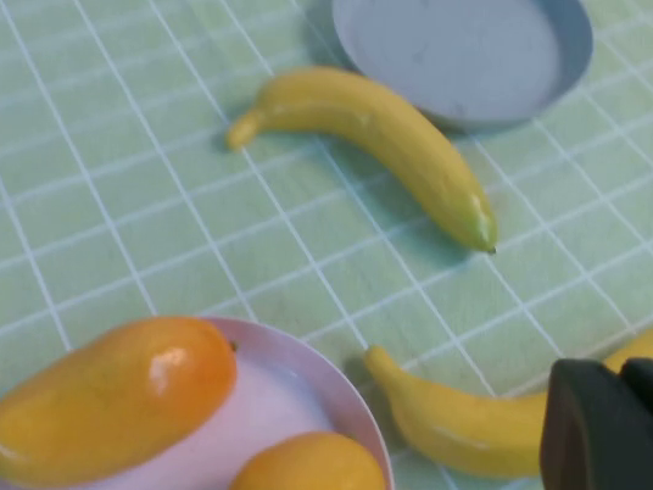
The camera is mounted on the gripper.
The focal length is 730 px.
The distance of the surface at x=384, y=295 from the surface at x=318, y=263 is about 4.3 cm.
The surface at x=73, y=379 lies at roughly 31.6 cm from the camera.
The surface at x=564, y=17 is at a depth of 52.7 cm.
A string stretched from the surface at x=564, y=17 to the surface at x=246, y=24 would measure 22.5 cm.
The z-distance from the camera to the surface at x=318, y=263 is 42.7 cm.
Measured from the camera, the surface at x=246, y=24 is 52.5 cm away.
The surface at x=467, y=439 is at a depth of 34.0 cm.
